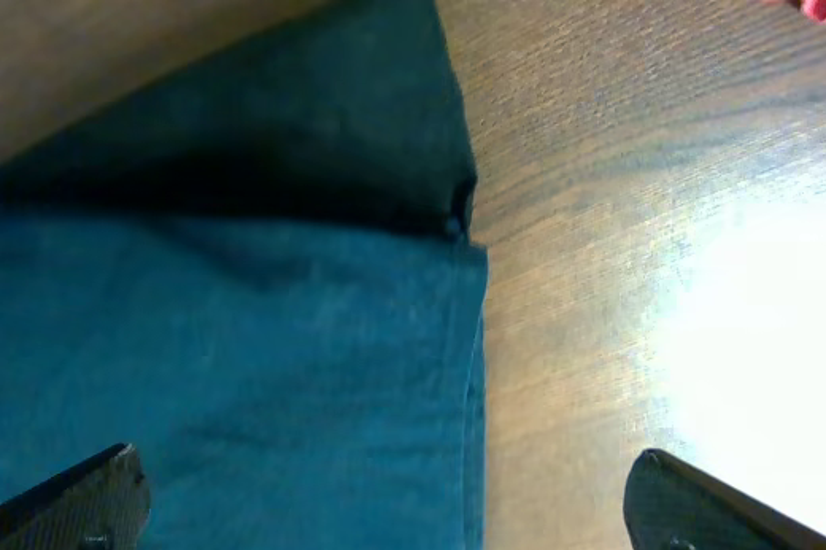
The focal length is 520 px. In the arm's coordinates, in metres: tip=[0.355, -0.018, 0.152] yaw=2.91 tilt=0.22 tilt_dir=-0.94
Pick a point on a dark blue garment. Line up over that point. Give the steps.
Dark blue garment: at (258, 347)
Where the gripper would land: (443, 267)
Offset right in the picture ≈ -0.093 m
Offset up in the picture ≈ -0.046 m
Picture right, in the arm's axes = (cos(yaw), sin(yaw)) = (cos(2.91), sin(2.91)) = (-0.973, 0.230)
Picture up, in the arm's axes = (-sin(yaw), cos(yaw)) = (-0.230, -0.973)
Move = offset right × picture right + offset up × picture up = -0.093 × (-0.973, 0.230) + (-0.046) × (-0.230, -0.973) = (0.101, 0.023) m
New position = tip + move = (0.355, -0.018) + (0.101, 0.023) = (0.456, 0.005) m
Distance to move = √(0.101² + 0.023²) = 0.104 m
Already lined up (within 0.02 m)? 0.104 ≥ 0.02, so no
